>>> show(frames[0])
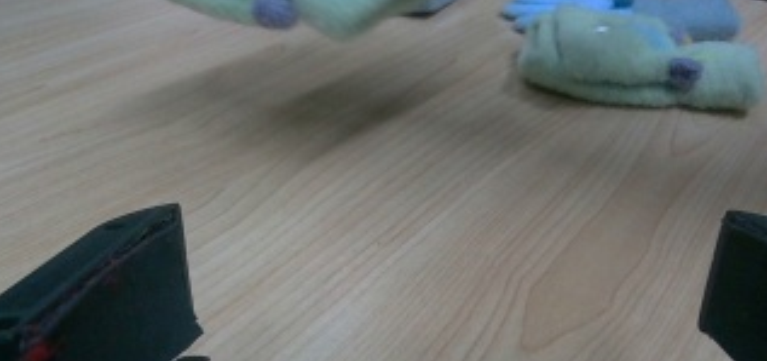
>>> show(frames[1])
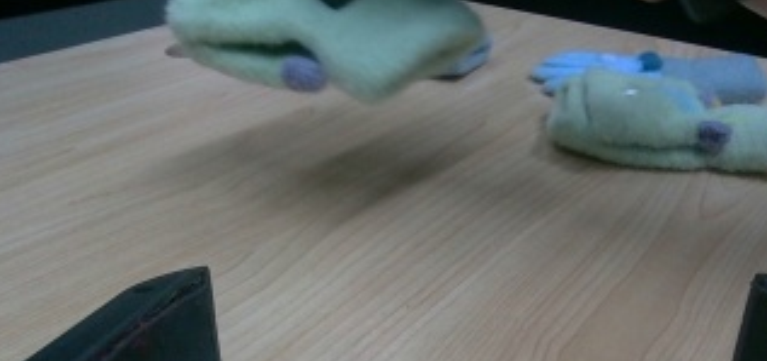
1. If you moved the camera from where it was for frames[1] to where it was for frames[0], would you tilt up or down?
down
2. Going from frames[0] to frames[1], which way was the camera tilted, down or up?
up
